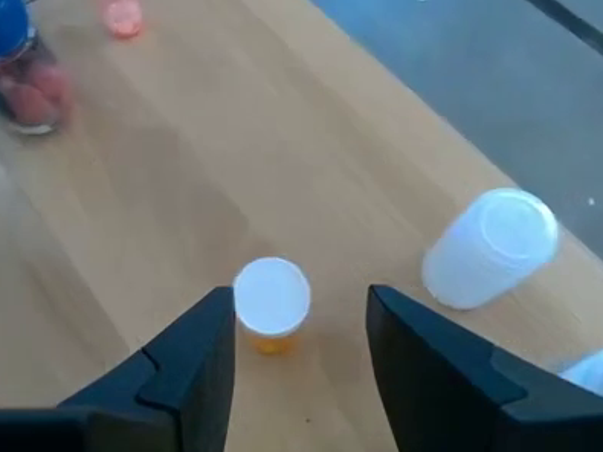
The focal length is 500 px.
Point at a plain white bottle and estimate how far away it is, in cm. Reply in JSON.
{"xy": [498, 243], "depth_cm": 17.3}
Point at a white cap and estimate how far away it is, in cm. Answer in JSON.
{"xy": [270, 283], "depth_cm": 16.6}
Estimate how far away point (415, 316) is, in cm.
8.7
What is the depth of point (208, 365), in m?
0.074
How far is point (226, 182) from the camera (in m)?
0.248
